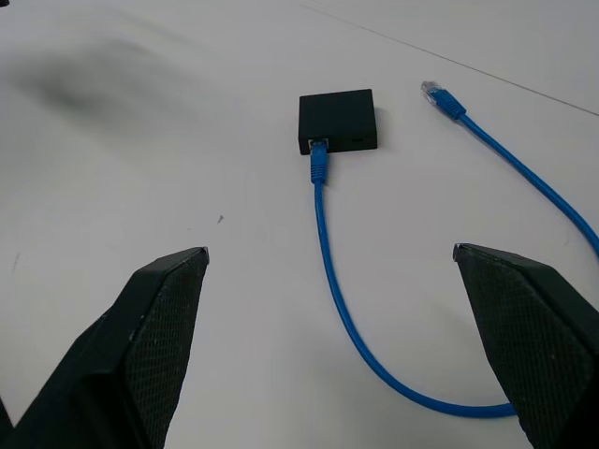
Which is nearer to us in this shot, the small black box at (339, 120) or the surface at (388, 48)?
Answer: The small black box at (339, 120).
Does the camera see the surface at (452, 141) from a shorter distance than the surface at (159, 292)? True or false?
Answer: False.
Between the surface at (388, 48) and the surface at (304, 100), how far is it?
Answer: Approximately 4 in.
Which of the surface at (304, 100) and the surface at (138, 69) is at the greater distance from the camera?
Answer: The surface at (138, 69).
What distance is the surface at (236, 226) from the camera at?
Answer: Approximately 9 in.
